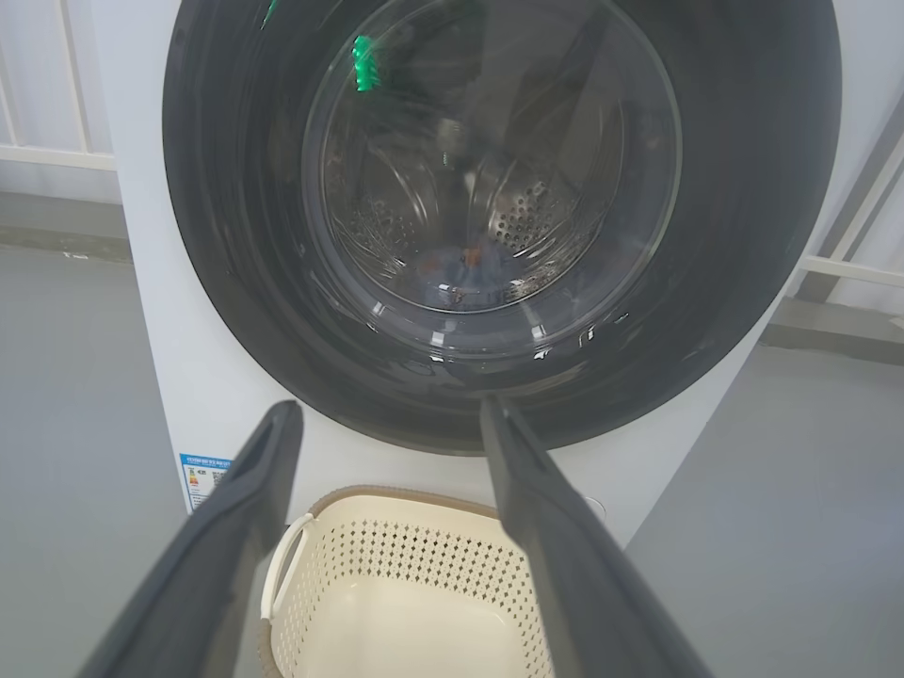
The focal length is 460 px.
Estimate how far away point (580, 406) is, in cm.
40.7
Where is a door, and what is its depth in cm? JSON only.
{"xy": [227, 187], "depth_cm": 33.9}
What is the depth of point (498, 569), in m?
0.51
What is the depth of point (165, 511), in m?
0.59
